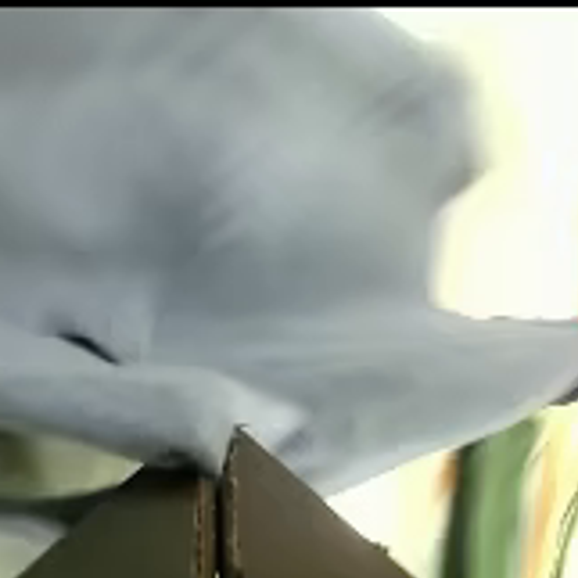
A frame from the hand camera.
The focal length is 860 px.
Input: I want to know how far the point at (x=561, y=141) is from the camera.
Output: Roughly 1.108 m.
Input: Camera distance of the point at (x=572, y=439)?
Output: Roughly 1.127 m.
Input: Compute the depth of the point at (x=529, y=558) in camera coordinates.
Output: Roughly 1.031 m.
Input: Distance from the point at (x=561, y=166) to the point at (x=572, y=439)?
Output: Roughly 0.348 m.
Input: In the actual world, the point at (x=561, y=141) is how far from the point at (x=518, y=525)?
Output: Roughly 0.474 m.
